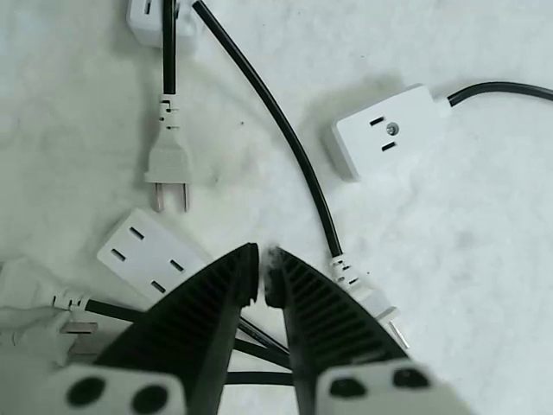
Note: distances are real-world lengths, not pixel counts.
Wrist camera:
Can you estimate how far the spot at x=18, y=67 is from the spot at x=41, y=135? Approximately 0.033 m
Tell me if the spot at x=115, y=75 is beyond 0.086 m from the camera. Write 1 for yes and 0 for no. 1
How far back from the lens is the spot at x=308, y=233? Approximately 0.188 m
